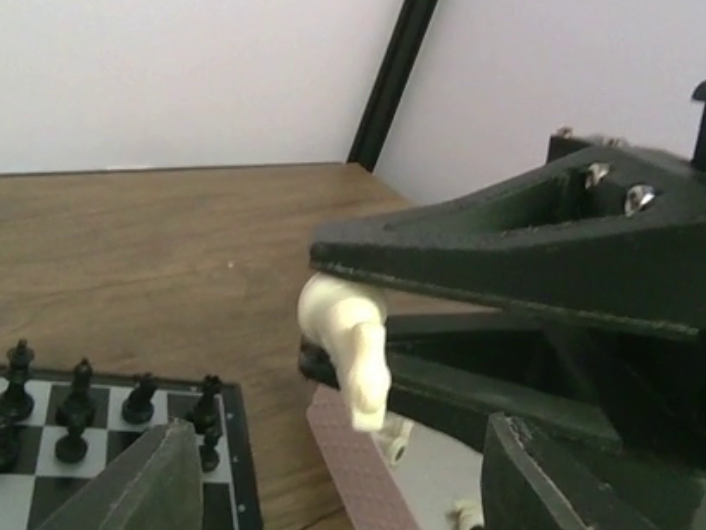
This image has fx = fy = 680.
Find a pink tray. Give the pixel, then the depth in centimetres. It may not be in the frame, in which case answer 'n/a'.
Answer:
<358, 487>, 38 centimetres
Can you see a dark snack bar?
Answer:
no
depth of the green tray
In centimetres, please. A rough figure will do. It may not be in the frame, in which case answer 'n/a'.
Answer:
n/a
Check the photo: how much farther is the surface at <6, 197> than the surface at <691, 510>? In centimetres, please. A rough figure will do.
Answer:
~43 centimetres
